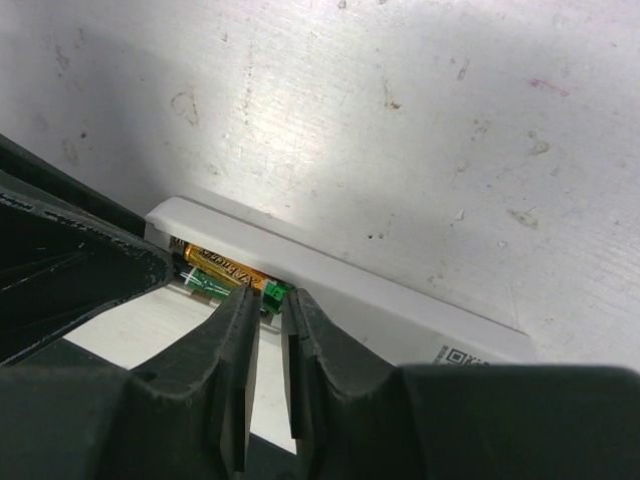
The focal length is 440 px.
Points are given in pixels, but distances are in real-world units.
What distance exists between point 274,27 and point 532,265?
117mm

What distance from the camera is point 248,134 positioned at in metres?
0.155

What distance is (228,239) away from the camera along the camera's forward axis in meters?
0.153

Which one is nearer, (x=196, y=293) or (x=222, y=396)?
(x=222, y=396)

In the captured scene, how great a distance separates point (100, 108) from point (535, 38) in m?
0.149

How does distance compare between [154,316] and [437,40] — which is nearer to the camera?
[437,40]

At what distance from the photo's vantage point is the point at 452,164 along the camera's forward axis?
14.6 cm

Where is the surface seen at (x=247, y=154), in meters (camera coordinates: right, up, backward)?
(-0.027, 0.031, -0.158)

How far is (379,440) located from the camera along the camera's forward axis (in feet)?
0.145

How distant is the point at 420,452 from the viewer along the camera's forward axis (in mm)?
33

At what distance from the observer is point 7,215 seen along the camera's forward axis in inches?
4.14

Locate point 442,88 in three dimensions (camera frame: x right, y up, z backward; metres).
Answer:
(0.037, 0.046, -0.137)

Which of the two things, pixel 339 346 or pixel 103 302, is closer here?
pixel 339 346

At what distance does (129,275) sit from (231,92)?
72 mm

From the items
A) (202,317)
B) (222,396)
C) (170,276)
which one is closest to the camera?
(222,396)

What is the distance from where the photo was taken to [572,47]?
0.127 m

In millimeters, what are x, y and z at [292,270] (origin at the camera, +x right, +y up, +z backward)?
(-10, -11, -150)

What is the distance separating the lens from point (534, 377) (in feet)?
0.116

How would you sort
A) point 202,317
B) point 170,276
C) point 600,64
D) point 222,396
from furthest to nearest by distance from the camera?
1. point 202,317
2. point 170,276
3. point 600,64
4. point 222,396

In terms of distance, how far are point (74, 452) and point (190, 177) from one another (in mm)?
148

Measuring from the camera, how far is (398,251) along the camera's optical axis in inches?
6.41

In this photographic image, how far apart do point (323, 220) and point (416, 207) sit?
34 millimetres

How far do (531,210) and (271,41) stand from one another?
10.1cm
